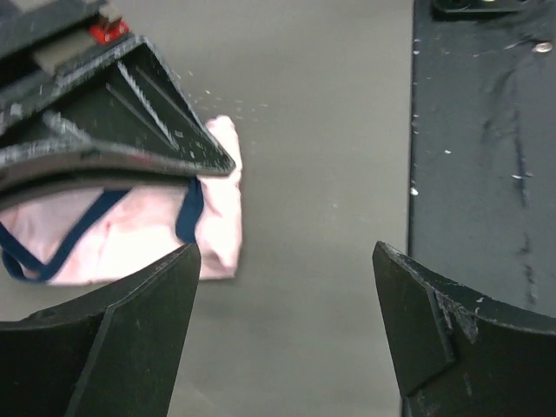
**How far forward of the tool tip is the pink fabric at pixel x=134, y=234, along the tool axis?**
40 millimeters

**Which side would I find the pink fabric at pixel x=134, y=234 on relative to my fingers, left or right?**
left

